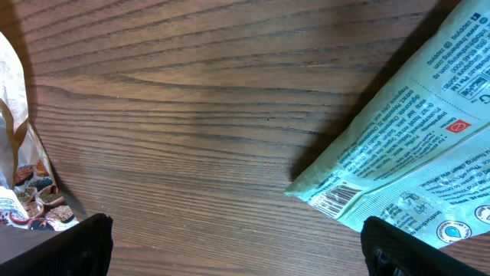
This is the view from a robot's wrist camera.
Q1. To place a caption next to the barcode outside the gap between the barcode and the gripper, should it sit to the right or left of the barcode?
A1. right

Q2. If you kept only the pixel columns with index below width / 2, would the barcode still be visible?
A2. no

